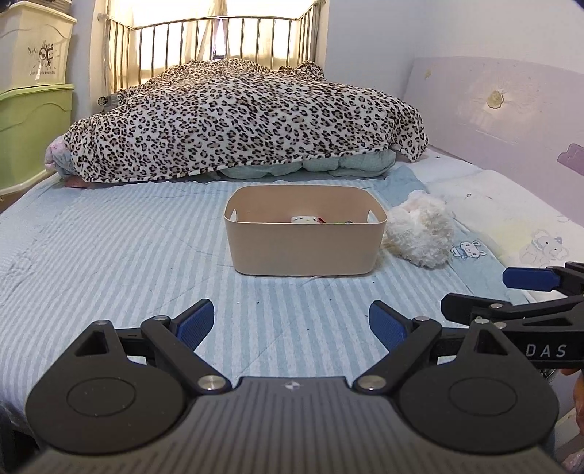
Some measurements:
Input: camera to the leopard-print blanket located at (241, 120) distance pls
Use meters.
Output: In camera coordinates, the leopard-print blanket located at (241, 120) has a depth of 0.837 meters.
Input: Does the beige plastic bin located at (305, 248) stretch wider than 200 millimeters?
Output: yes
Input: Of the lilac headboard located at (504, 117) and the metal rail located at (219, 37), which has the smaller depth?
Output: When the lilac headboard located at (504, 117) and the metal rail located at (219, 37) are compared by distance to the camera, the closer is the lilac headboard.
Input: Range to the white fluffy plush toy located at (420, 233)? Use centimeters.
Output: The white fluffy plush toy located at (420, 233) lies at roughly 51.9 centimeters from the camera.
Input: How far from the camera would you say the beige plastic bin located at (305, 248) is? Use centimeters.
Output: Seen from the camera, the beige plastic bin located at (305, 248) lies at a depth of 46.0 centimeters.
